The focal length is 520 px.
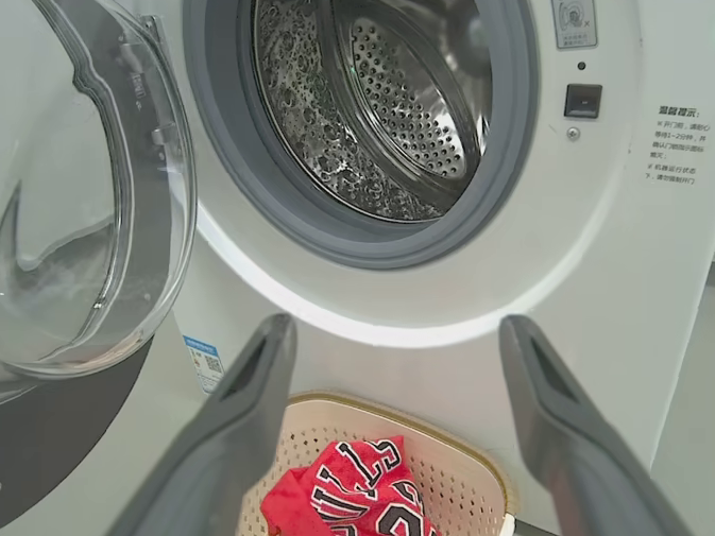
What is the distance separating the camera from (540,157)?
1.207 ft

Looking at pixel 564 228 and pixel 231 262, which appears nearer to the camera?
pixel 564 228

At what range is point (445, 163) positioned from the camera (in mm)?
784

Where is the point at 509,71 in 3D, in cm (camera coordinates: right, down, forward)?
(9.9, -12.8, 35.1)

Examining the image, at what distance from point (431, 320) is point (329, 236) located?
12.4 cm

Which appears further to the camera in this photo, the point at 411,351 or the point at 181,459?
the point at 411,351

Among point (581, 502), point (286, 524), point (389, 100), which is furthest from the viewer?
point (389, 100)

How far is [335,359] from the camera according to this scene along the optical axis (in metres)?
0.54

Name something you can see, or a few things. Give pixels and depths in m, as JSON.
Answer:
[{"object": "drum", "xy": [379, 59], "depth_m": 0.808}]

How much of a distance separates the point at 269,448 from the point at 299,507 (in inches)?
14.32

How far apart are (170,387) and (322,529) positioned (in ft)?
1.63

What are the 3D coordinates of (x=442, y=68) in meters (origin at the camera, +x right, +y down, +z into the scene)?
(0.121, -0.284, 0.770)

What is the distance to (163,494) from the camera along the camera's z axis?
0.219 ft

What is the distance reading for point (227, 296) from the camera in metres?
0.59

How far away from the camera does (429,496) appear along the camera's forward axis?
1.689 ft

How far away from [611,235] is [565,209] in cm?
4.0

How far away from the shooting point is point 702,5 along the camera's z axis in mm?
273

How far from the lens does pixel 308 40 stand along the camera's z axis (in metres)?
0.78
